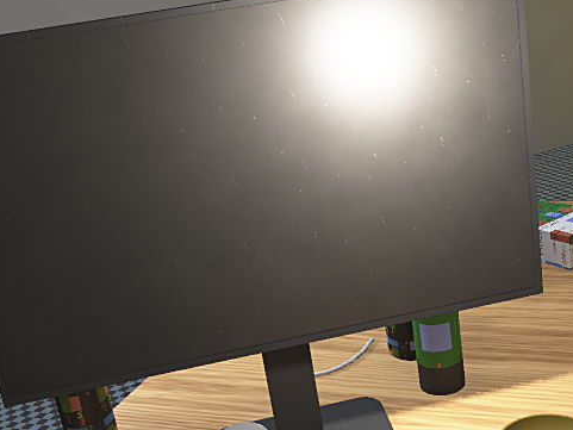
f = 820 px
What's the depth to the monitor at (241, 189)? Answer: 87.1 cm
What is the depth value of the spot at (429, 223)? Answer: 90.8 cm
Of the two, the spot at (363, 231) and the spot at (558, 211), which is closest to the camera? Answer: the spot at (363, 231)
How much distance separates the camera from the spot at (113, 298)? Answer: 88.7 cm
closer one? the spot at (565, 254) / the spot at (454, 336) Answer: the spot at (454, 336)
